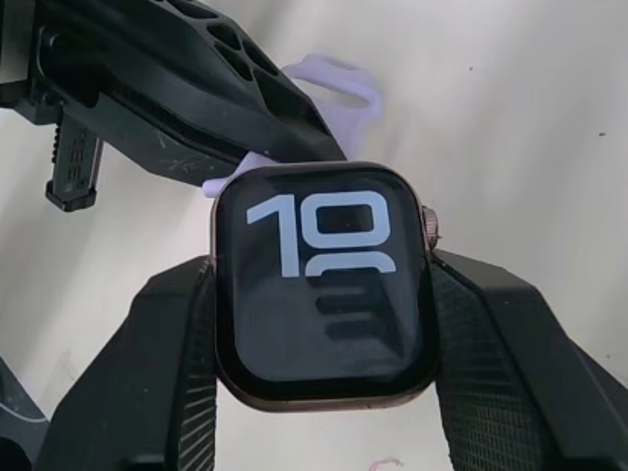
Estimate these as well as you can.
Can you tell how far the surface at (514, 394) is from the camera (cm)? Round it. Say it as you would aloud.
Seven centimetres

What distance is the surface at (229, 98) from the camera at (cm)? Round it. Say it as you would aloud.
Eleven centimetres

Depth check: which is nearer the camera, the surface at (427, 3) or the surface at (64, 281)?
The surface at (427, 3)

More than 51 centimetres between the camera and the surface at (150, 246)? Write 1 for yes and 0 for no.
0

